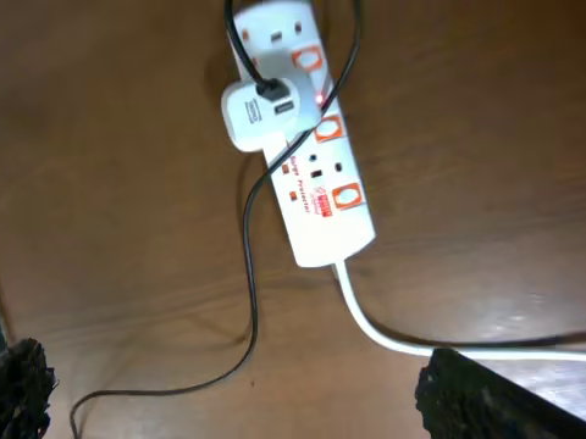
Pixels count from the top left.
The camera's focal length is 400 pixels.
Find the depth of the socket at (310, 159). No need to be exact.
around 31 centimetres
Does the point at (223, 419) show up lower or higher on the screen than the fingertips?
lower
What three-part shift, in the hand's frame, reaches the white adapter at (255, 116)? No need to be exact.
right: 1 centimetre, up: 2 centimetres and forward: 22 centimetres
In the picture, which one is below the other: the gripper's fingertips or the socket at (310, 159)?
the gripper's fingertips
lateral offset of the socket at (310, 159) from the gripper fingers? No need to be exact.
right: 5 centimetres
